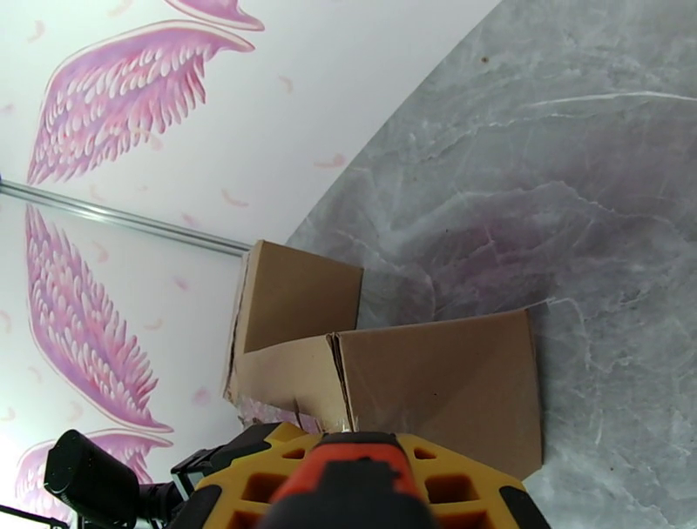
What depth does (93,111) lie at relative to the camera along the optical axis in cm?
53.6

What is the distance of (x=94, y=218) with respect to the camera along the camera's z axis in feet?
2.61

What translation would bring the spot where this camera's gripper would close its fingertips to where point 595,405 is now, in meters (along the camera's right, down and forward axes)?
(0.169, 0.053, 0.116)

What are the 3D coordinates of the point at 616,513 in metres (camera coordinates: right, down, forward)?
(0.180, 0.173, 0.152)

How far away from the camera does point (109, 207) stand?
81.0cm

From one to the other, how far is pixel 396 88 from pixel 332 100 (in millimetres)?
111

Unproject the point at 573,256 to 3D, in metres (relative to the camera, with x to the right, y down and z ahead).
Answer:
(0.173, -0.007, 0.257)

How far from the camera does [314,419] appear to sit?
207mm

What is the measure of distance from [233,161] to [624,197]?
0.69 m

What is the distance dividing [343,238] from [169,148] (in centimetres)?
41.3

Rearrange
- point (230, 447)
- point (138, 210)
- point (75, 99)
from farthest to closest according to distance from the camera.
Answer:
point (138, 210)
point (75, 99)
point (230, 447)

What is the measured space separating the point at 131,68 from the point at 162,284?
0.55 m

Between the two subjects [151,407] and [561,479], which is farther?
[151,407]

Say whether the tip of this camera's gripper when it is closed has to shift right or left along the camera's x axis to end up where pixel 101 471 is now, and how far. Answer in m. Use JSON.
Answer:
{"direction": "left", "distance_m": 0.176}

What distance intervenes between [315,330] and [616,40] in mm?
517

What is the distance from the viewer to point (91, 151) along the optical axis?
0.63 metres

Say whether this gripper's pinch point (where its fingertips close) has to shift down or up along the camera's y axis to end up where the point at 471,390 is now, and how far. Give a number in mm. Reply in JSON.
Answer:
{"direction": "down", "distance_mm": 28}

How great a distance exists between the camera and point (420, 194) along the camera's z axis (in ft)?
1.56

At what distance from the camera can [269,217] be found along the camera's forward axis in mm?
880

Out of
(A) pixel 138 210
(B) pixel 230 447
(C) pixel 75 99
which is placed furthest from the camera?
(A) pixel 138 210

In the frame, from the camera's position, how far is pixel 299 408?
22.9 centimetres

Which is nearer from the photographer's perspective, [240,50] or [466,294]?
[466,294]

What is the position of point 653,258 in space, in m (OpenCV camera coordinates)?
(0.207, -0.004, 0.191)

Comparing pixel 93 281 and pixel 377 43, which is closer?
pixel 377 43

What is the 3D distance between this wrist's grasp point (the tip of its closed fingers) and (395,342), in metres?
0.11

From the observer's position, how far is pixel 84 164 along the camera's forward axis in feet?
2.16

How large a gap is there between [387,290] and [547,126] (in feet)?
0.96
